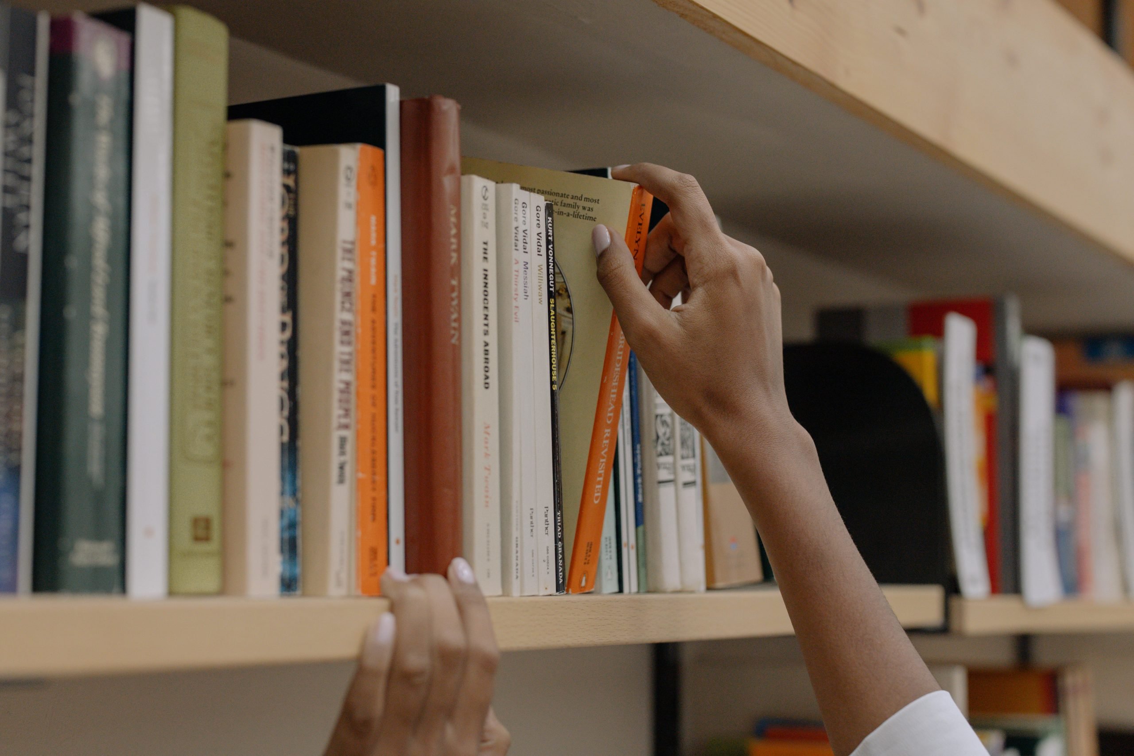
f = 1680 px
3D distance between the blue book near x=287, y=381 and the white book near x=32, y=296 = 113 millimeters.
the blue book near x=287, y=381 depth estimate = 679 millimeters.
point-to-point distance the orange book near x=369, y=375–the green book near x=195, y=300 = 87 millimeters.
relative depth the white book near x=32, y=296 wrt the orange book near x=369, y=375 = -97 millimeters.
